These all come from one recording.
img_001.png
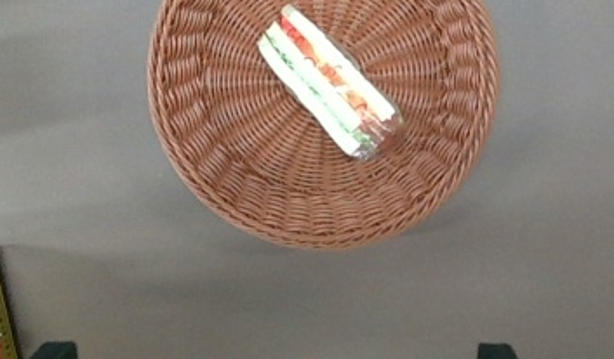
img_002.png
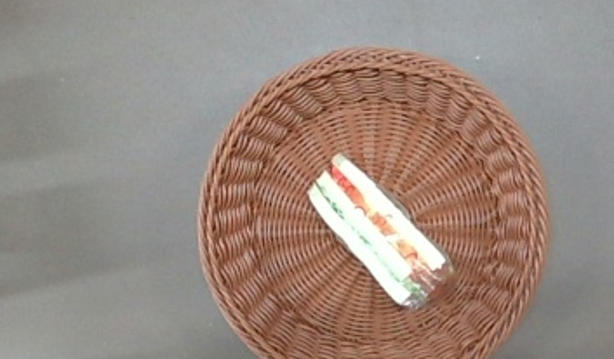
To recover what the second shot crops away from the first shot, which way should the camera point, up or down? down
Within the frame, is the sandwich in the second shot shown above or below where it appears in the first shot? below
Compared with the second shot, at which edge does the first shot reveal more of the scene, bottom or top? bottom
